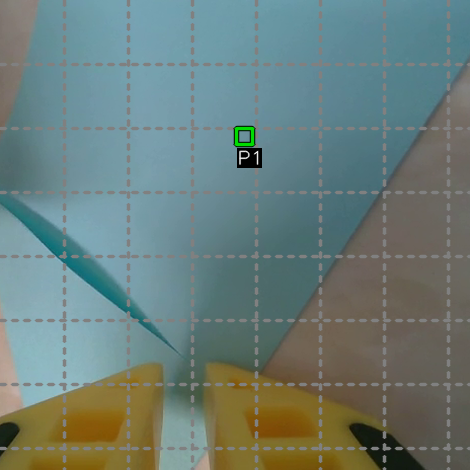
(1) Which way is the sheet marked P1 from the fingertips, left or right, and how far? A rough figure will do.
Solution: 13 millimetres to the right
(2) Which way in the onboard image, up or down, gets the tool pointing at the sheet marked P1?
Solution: up
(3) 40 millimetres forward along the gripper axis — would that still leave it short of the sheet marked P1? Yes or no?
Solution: no
